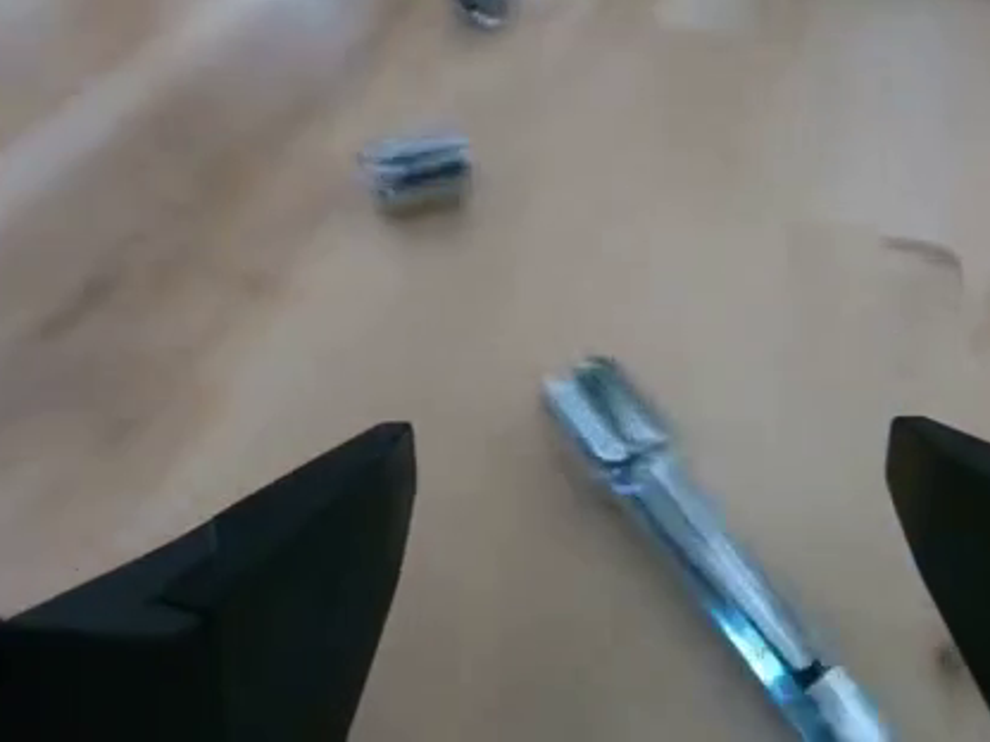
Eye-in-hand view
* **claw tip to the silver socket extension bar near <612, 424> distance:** 16 millimetres
